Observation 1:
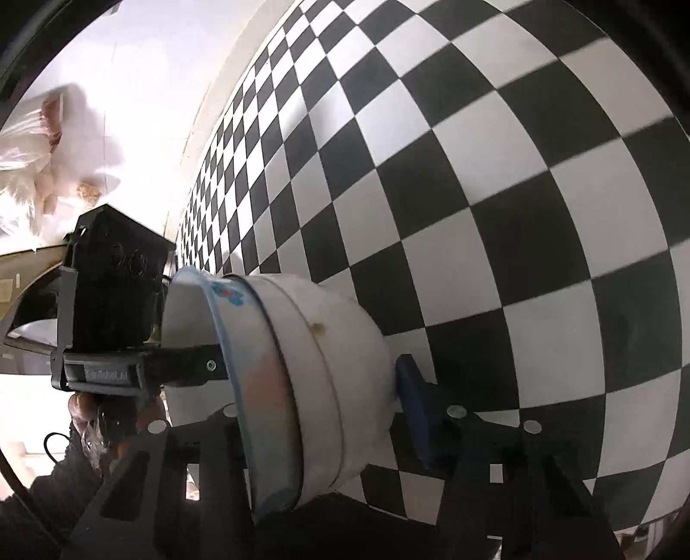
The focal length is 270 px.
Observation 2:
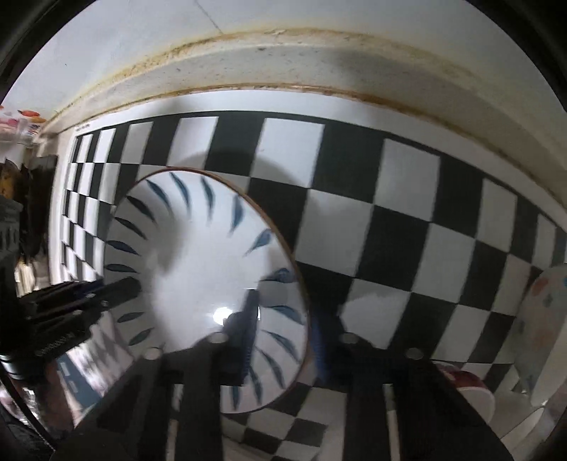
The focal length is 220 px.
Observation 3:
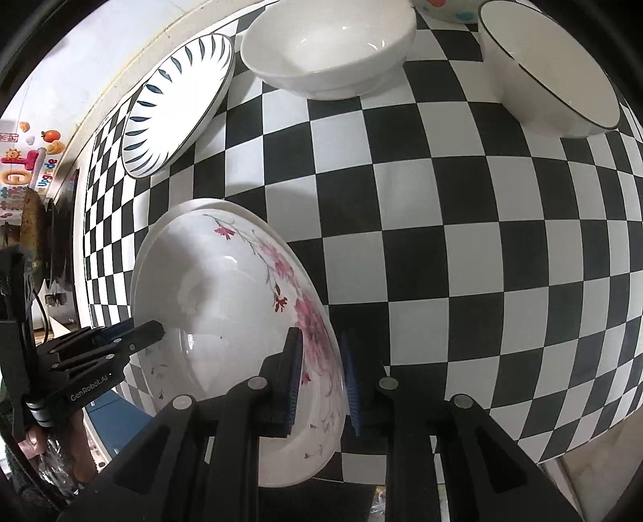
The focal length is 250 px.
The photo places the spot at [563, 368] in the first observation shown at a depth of 7.4 cm.
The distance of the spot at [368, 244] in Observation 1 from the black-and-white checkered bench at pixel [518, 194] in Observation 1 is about 8.0 cm.
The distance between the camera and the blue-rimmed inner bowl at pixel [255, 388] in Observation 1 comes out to 7.1 cm.
